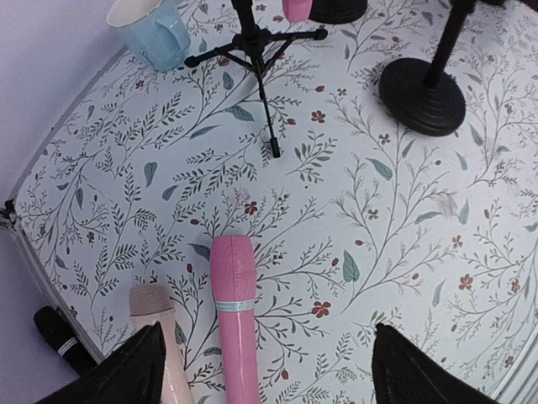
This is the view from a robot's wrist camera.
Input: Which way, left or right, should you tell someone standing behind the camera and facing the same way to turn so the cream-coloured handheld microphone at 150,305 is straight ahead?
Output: left
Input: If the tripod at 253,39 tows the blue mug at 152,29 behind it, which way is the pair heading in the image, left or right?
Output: right
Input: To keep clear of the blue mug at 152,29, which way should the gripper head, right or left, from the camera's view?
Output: right
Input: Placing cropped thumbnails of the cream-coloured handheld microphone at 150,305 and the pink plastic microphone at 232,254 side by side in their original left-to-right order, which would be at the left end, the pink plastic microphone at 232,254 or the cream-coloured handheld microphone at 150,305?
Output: the cream-coloured handheld microphone
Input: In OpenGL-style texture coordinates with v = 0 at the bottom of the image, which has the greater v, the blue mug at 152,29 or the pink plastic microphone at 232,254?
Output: the blue mug
